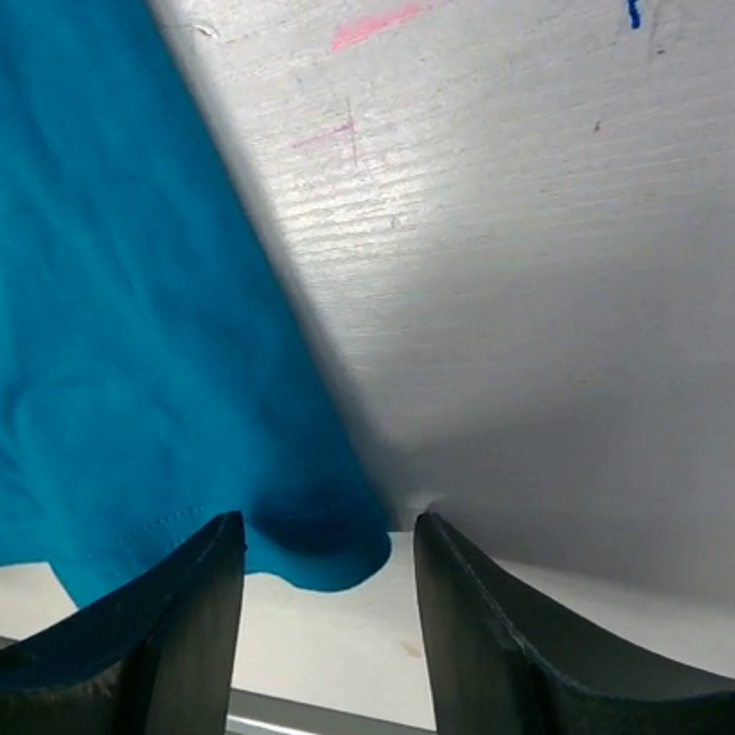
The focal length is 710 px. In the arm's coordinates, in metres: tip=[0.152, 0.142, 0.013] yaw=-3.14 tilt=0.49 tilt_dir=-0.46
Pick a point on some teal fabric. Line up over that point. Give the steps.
Teal fabric: at (20, 318)
Going straight down, the gripper lands at: (334, 521)
Offset right in the picture ≈ -0.075 m
Offset up in the picture ≈ 0.032 m
Picture right, in the arm's axes = (cos(yaw), sin(yaw)) = (cos(-3.14), sin(-3.14)) = (-1.000, -0.002)
Picture up, in the arm's axes = (-sin(yaw), cos(yaw)) = (0.002, -1.000)
Move = offset right · picture right + offset up · picture up = -0.075 · (-1.000, -0.002) + 0.032 · (0.002, -1.000) = (0.075, -0.032) m
Goal = tip + move = (0.152, 0.142) + (0.075, -0.032) = (0.227, 0.110) m
Distance to move = √(0.075² + (-0.032)²) = 0.082 m
Already lined up (within 0.02 m)? 0.082 ≥ 0.02, so no
